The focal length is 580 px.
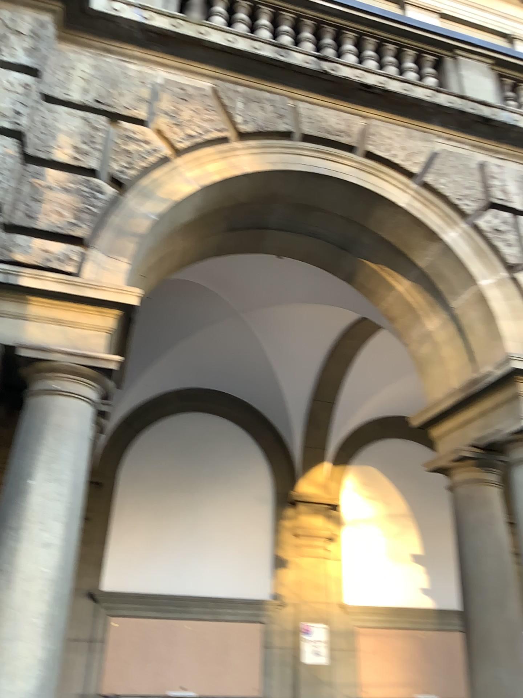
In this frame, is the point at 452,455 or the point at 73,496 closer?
the point at 73,496

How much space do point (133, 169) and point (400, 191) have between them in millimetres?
1948

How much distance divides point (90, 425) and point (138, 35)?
2.83m

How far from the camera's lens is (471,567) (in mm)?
4043

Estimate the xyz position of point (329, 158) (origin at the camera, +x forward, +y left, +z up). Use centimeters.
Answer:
(423, -51, 134)

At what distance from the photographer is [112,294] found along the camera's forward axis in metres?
3.16

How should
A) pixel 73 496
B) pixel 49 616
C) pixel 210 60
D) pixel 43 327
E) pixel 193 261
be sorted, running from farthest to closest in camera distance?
pixel 193 261, pixel 210 60, pixel 43 327, pixel 73 496, pixel 49 616

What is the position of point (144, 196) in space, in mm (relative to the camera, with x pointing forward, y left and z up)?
(3637, 730, 914)

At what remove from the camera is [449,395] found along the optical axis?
4.41 m

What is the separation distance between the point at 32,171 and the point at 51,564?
215cm

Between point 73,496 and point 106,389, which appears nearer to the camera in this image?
point 73,496

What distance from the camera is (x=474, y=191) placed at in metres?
4.36

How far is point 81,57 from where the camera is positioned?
13.0 feet

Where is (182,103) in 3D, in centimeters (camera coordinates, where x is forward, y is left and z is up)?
(405, 55, 167)

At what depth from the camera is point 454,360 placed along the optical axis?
4.51m

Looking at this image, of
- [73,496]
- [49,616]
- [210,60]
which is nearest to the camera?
[49,616]

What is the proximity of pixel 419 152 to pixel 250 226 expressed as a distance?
1408mm

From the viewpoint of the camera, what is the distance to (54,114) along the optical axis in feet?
11.8

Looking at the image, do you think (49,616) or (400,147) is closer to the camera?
(49,616)

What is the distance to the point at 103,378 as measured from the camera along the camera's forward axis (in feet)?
10.3

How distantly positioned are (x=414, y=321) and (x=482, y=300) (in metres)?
0.80

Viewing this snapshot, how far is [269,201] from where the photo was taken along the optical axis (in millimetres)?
4391

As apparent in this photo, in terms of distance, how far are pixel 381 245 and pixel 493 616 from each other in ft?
9.03
